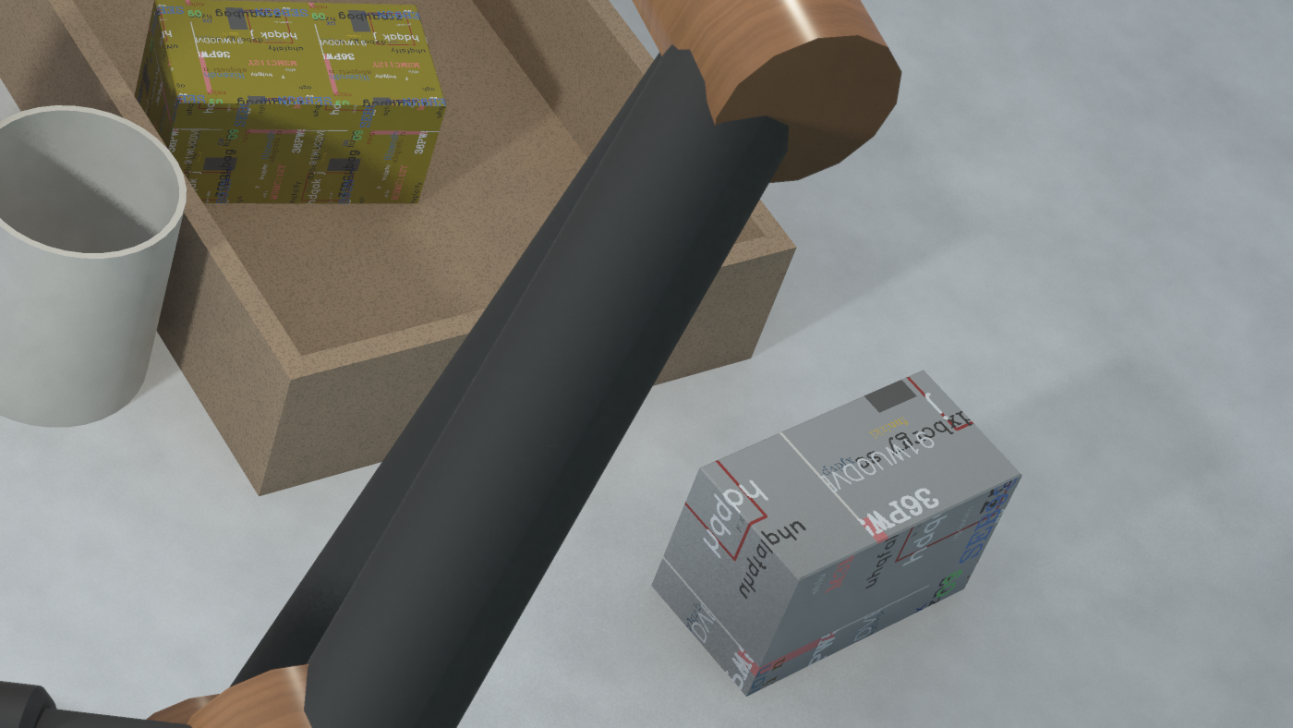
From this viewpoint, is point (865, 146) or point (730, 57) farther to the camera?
point (865, 146)

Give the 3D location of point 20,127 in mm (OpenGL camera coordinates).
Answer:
(-263, 99, -1443)

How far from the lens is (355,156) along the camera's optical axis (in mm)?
1578

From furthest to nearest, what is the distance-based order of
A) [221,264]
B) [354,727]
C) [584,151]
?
[584,151]
[221,264]
[354,727]

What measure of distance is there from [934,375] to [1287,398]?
0.186 m

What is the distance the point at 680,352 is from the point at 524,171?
0.140 meters

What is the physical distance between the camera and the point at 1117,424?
163.9cm

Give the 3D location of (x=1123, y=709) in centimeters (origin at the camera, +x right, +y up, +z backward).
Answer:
(21.0, -15.2, -151.6)

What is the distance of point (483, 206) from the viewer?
1.623 meters

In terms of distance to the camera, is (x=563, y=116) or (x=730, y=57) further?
(x=563, y=116)

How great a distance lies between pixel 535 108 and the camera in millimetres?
1680

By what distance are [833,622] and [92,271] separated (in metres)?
0.345

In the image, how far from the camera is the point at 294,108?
5.067ft

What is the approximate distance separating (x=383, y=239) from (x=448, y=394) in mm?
605

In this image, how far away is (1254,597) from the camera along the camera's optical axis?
158.4 cm

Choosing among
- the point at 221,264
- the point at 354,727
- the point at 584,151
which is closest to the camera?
the point at 354,727

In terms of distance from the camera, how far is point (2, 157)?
1.448 meters

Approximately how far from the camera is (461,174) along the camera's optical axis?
1635mm

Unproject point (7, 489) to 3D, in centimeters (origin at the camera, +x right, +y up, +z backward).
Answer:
(-26.7, -5.2, -143.8)

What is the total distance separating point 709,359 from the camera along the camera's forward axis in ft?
5.202

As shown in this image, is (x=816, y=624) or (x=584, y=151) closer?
(x=816, y=624)

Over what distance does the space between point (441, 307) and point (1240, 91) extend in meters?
0.506

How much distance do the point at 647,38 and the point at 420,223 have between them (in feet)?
0.657
